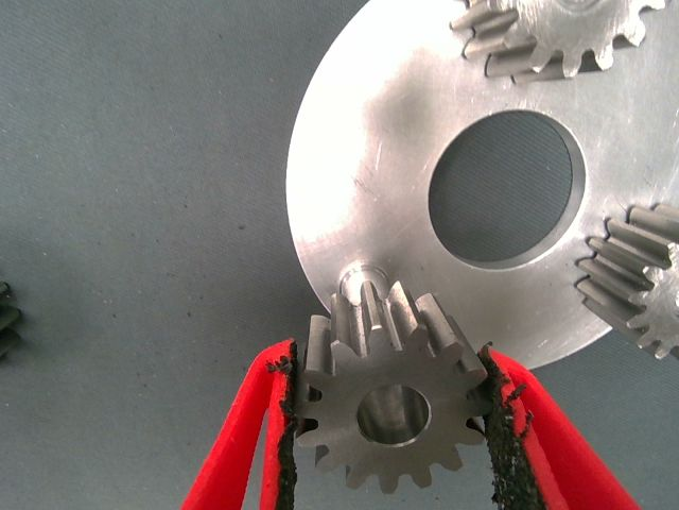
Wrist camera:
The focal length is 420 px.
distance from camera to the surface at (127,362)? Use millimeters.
148
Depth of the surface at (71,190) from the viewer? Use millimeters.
126
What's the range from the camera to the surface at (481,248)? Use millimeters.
142
